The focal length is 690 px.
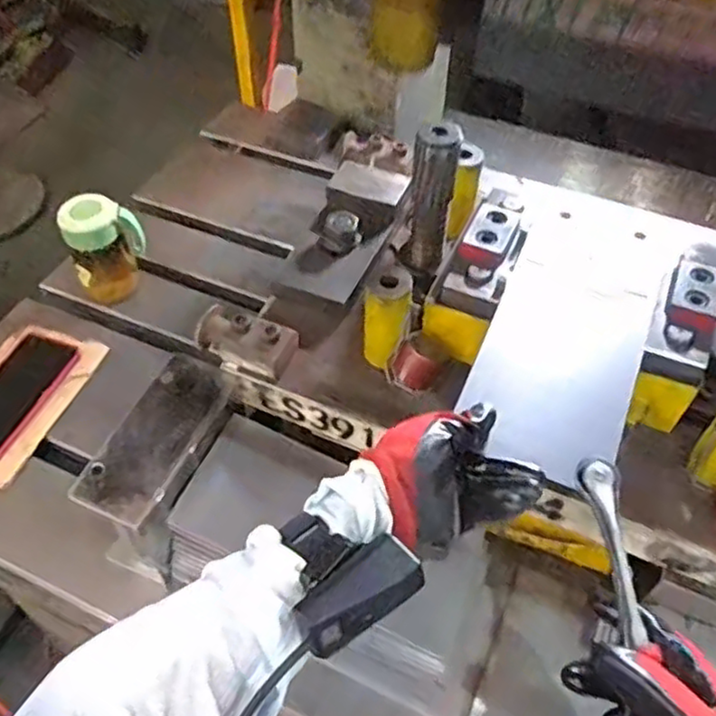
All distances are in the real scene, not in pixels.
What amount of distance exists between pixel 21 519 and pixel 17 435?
91 millimetres

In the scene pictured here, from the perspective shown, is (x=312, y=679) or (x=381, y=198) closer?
(x=312, y=679)

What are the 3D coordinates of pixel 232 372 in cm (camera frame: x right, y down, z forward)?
(-11.8, 1.4, 65.1)

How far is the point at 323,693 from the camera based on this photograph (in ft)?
1.90

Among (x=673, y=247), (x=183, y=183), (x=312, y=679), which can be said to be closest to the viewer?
(x=312, y=679)

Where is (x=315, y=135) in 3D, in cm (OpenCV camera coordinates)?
(-6.7, -35.4, 109.4)

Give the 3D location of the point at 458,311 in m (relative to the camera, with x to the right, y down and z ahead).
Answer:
(0.091, -0.042, 0.619)

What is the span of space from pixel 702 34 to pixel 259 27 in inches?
41.66

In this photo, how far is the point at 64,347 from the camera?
0.84 m

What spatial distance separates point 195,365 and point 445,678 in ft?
1.18

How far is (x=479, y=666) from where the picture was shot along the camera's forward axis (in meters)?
0.61

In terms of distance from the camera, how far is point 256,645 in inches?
14.54

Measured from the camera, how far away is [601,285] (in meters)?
0.60

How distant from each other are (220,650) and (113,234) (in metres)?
0.58

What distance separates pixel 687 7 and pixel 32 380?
2.489 ft

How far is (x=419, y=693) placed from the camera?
1.900 ft

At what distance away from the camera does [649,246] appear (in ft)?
2.08

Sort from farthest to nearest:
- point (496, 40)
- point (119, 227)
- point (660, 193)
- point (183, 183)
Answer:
point (660, 193), point (183, 183), point (119, 227), point (496, 40)

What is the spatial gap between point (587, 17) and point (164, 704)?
17.08 inches

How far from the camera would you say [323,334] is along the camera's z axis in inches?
26.83

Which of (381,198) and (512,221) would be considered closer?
(512,221)

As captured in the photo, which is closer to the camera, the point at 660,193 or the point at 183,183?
the point at 183,183

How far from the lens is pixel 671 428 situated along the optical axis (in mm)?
594
